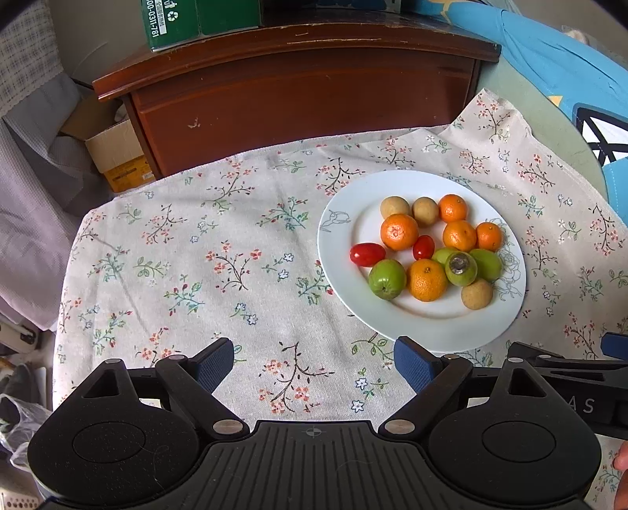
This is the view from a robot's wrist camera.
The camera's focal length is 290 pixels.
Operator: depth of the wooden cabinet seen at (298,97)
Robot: 11.6in.
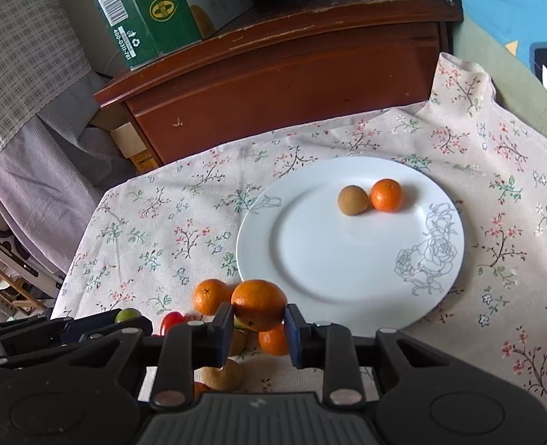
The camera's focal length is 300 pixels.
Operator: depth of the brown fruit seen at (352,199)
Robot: 10.6in.
